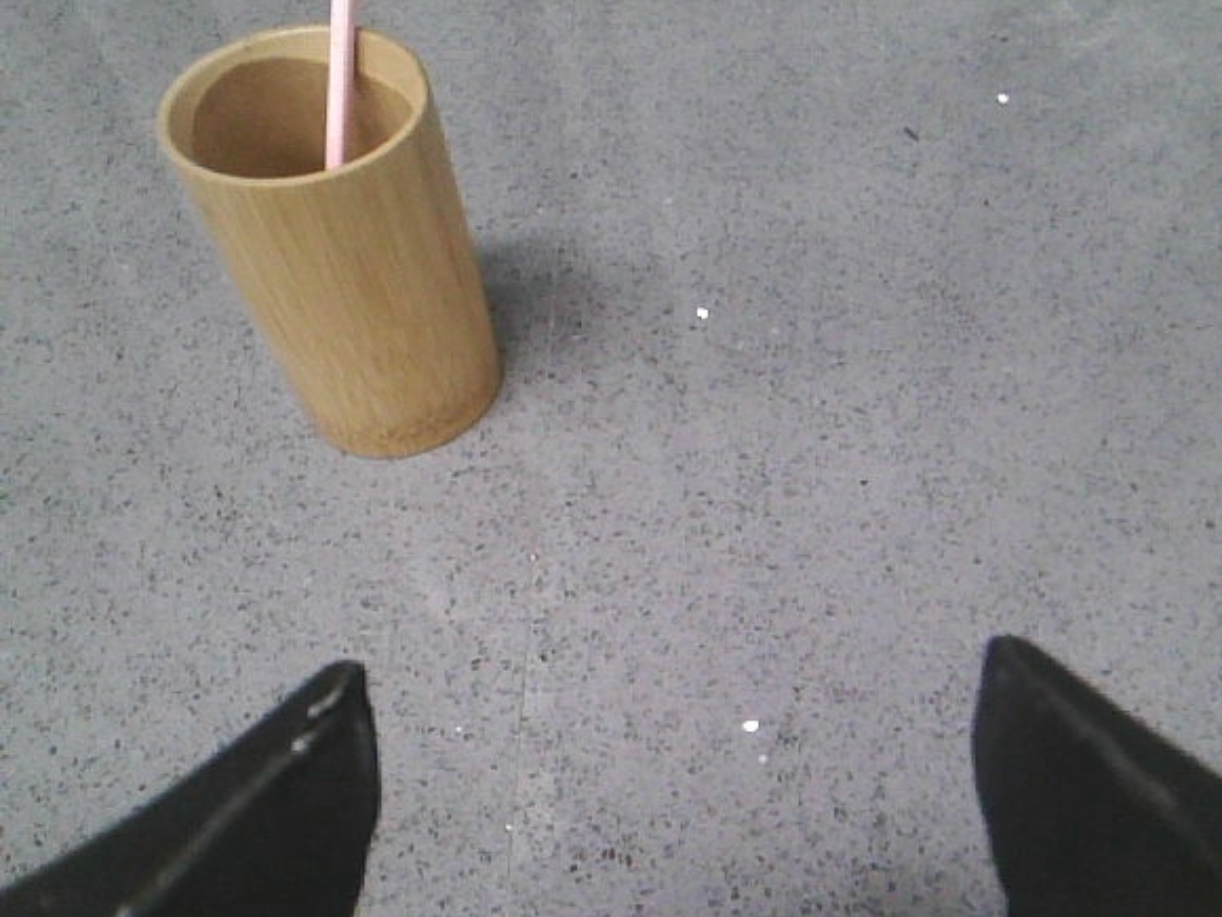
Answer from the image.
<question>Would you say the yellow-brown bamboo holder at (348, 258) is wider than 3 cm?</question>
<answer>yes</answer>
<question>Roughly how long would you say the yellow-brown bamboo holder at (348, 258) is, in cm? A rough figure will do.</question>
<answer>I make the yellow-brown bamboo holder at (348, 258) about 15 cm.</answer>
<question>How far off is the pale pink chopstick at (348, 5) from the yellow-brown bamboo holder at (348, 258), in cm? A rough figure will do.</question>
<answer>approx 8 cm</answer>
